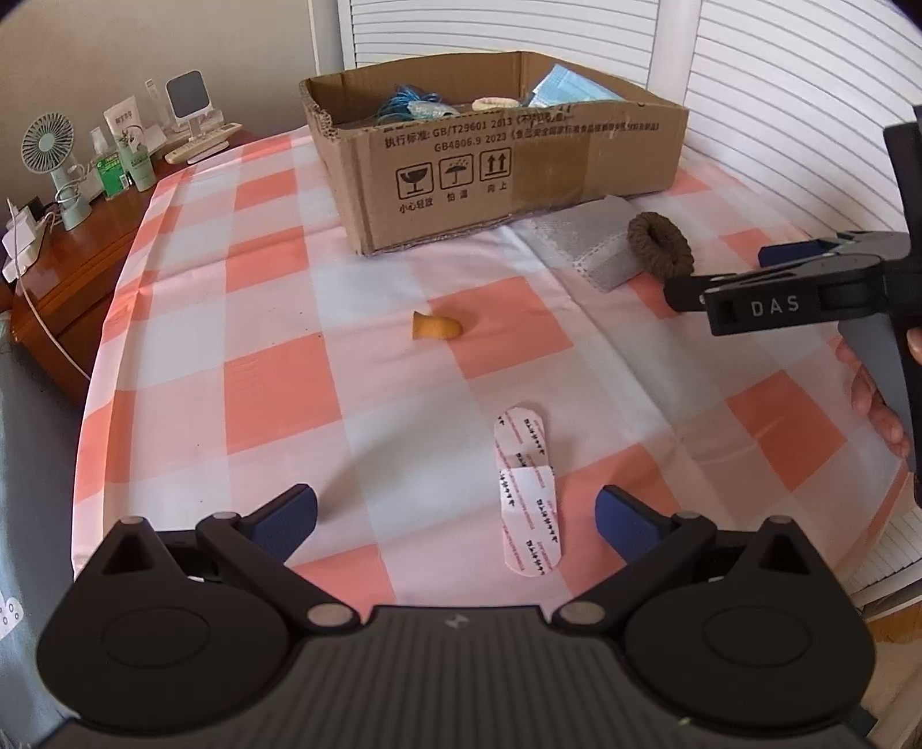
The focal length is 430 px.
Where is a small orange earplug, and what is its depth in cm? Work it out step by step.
Location: (427, 326)
Endpoints: (412, 325), (461, 326)
Size in the image = √((461 - 412)² + (326 - 325)²) = 49 px
Real size ≈ 2.3 cm
Depth = focal length · real size / size in the image = 430 · 2.3 / 49 = 20.2 cm
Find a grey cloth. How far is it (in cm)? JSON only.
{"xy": [587, 235], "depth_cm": 23.9}
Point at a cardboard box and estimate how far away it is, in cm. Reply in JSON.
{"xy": [408, 183], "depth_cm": 21.2}
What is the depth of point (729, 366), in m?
0.19
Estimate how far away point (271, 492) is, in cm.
15.8
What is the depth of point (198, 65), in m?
0.58
